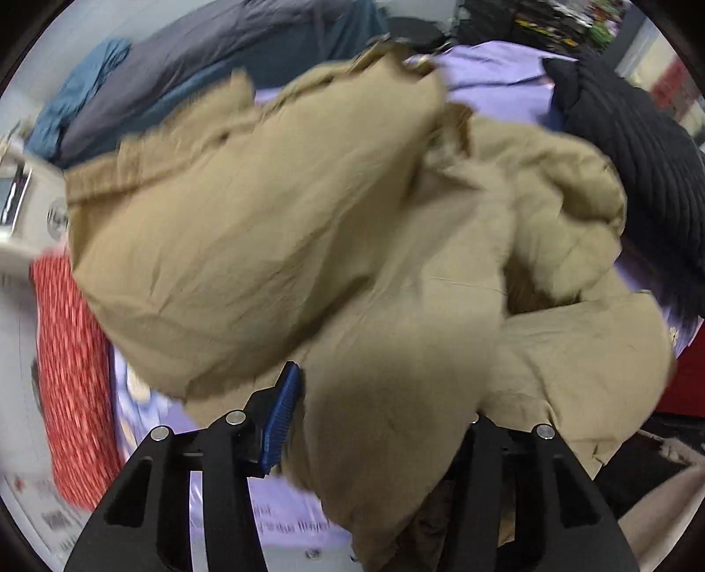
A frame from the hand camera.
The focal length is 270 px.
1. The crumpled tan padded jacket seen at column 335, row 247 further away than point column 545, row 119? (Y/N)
N
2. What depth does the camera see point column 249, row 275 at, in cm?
Estimated at 10.4 centimeters.
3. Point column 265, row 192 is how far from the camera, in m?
0.103 meters from the camera.
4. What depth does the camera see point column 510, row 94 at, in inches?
The camera is 11.9 inches from point column 510, row 94.
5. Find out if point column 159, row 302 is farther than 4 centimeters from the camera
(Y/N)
Y
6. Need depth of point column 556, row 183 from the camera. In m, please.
Point column 556, row 183 sits about 0.162 meters away.
